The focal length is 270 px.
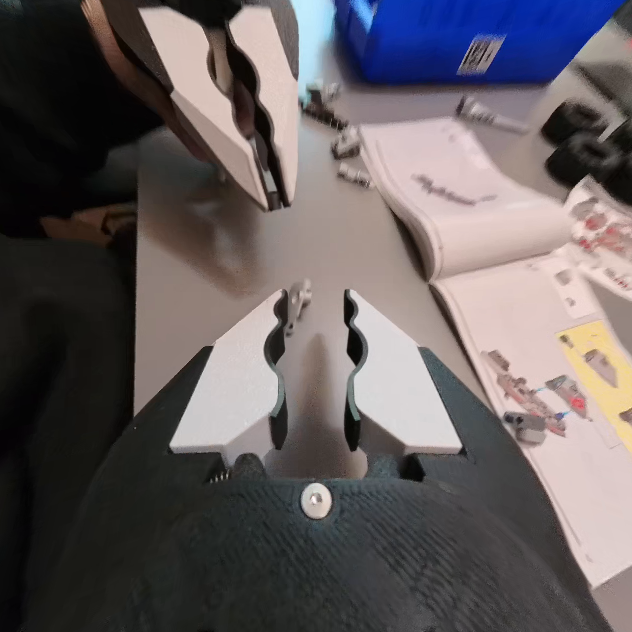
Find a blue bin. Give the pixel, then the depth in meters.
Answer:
[444,41], 0.289 meters

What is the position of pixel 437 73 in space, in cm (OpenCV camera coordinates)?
(14.7, -29.3, 32.0)

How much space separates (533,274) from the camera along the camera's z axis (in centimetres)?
21.9

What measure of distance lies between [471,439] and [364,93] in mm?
386

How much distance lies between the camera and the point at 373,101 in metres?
0.309

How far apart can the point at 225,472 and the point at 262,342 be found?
41 millimetres

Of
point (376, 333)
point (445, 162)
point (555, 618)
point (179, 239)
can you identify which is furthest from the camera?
point (445, 162)

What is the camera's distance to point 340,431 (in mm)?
165

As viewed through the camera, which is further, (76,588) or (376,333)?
(376,333)

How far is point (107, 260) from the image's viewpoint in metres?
0.221

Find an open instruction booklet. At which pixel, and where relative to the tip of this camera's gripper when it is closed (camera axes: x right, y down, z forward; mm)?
[496,307], offset (140, 8, 53)

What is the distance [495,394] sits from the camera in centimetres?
18.1

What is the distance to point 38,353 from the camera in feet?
0.528

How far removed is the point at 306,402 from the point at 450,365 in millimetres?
105

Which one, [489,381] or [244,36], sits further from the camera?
[489,381]

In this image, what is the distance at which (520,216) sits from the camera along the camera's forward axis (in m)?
0.218

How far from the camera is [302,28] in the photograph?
0.360 m

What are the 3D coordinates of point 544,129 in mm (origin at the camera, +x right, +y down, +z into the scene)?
(268, -219, 311)

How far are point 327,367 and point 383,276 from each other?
0.289 feet
